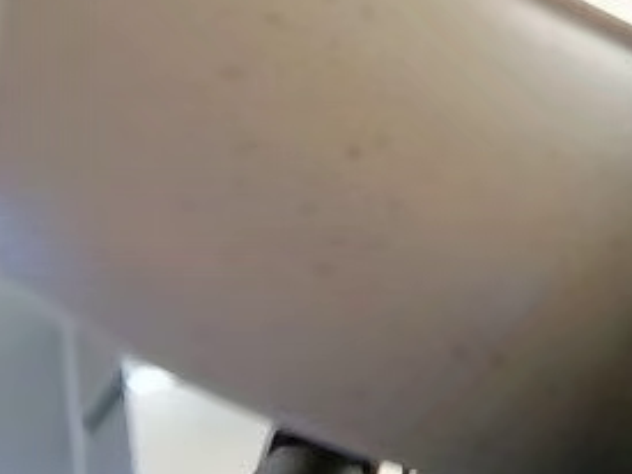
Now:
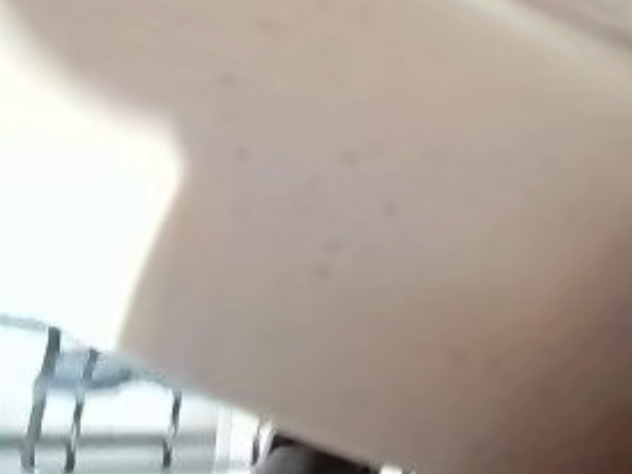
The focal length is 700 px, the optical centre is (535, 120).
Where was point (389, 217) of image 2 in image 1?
moved
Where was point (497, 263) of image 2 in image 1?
moved
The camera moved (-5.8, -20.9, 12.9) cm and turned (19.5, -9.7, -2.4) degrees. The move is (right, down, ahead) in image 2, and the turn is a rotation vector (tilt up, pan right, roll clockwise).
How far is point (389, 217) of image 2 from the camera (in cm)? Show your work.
Match in image 1: it moved, so can't triangulate
Estimated depth ≈ 6.9 cm
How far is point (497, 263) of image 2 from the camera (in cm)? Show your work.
Match in image 1: it moved, so can't triangulate
Estimated depth ≈ 7.0 cm
